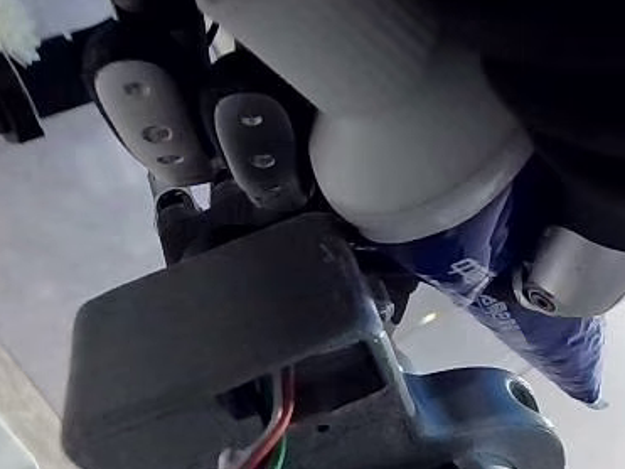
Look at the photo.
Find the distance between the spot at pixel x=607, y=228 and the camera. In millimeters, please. About 69 millimeters
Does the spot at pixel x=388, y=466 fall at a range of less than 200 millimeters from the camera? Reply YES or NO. YES
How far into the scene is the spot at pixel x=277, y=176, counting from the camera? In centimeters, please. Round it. About 10 centimeters
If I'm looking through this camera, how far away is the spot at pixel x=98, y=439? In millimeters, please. About 87 millimeters
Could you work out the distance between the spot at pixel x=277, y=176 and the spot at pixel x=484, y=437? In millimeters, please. About 67 millimeters
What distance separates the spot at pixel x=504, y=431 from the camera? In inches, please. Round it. About 4 inches
